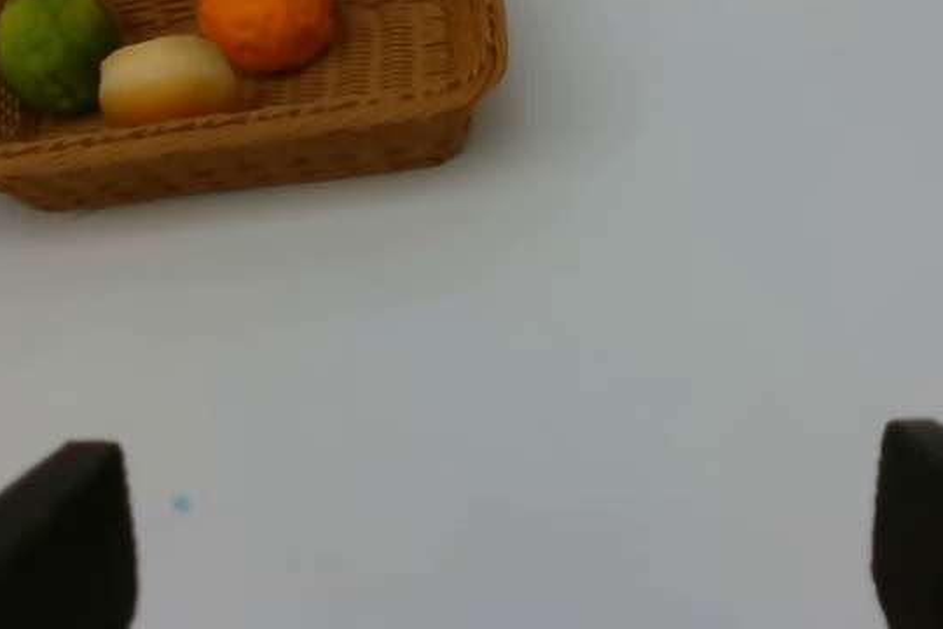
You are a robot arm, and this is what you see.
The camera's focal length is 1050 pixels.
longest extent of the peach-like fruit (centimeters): 6.3
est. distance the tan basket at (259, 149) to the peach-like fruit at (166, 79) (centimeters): 5.4
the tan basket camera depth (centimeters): 50.9
